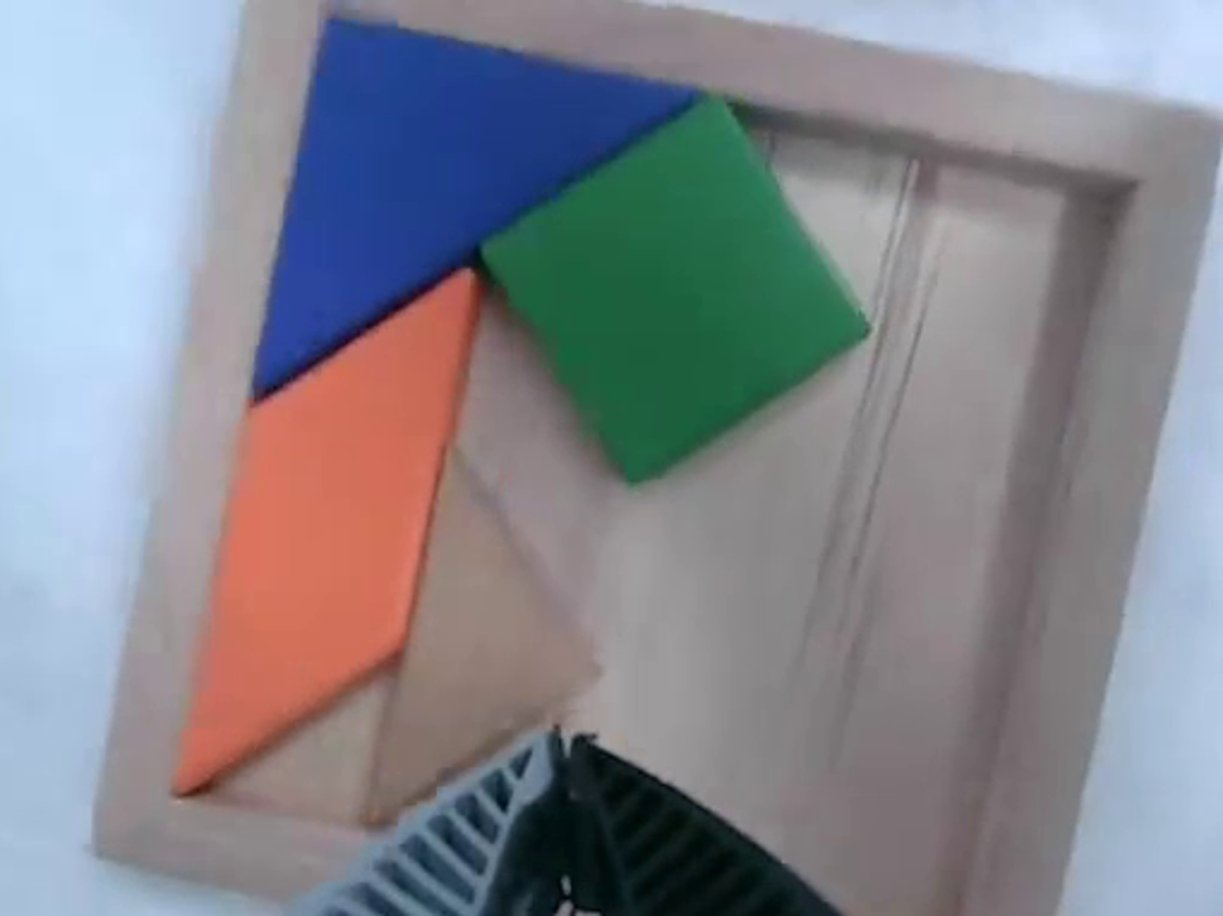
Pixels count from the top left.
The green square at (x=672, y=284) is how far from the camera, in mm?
approximately 150 mm
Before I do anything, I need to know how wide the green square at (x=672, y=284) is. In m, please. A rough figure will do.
approximately 0.04 m
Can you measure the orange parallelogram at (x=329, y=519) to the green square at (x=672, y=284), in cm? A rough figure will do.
approximately 6 cm
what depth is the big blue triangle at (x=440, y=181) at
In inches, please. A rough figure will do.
approximately 6 in
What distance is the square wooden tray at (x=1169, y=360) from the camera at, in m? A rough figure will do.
approximately 0.15 m
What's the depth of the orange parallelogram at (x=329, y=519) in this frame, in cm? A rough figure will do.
approximately 15 cm
